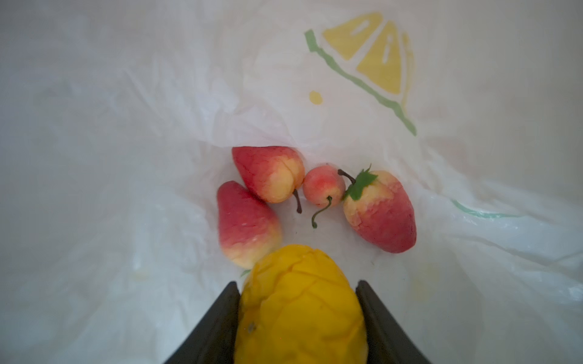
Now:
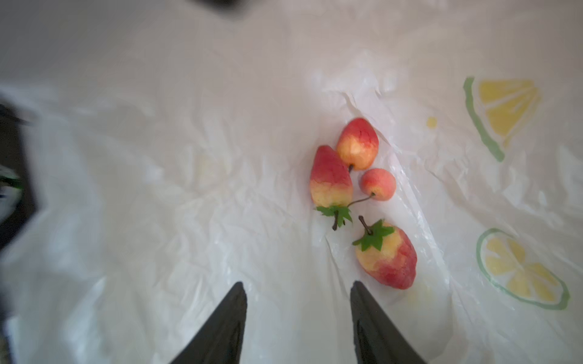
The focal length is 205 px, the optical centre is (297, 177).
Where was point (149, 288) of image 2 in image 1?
out of view
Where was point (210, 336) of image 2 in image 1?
on the gripper
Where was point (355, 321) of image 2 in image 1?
on the gripper
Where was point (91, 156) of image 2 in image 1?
out of view
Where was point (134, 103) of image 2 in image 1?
out of view
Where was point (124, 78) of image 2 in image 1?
out of view
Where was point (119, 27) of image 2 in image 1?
out of view
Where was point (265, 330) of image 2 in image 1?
out of view
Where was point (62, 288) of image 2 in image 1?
out of view
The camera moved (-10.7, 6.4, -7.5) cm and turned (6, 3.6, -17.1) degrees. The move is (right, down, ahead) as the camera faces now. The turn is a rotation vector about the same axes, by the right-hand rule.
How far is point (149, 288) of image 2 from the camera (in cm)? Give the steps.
In image 1: out of view, so can't triangulate
Estimated depth ≈ 18.5 cm
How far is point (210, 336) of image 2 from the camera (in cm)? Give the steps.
In image 1: it moves with the camera, so can't triangulate
Estimated depth ≈ 6.3 cm
